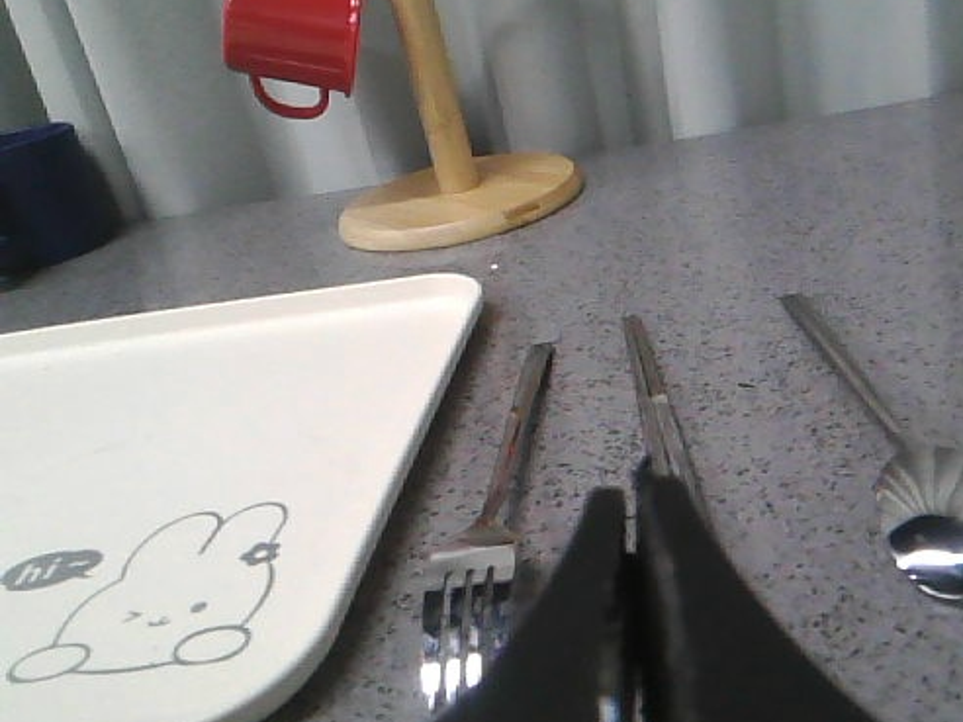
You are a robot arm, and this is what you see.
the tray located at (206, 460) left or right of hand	Left
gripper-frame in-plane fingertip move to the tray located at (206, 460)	154mm left, 110mm down
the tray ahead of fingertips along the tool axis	208mm
